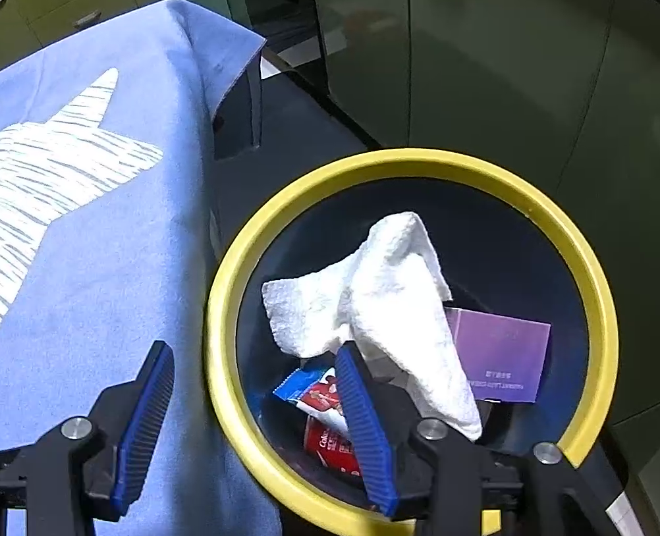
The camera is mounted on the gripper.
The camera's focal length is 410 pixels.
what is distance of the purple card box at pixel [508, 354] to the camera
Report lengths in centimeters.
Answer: approx. 24.3 cm
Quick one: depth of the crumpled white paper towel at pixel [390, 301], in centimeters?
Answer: approx. 21.0 cm
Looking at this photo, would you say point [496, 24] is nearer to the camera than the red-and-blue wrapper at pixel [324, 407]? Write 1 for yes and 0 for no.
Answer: 0
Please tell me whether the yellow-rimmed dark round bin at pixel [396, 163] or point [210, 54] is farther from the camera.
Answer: point [210, 54]
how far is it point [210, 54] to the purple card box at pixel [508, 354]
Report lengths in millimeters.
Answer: approx. 398 mm
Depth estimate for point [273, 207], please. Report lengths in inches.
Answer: approx. 10.0 in
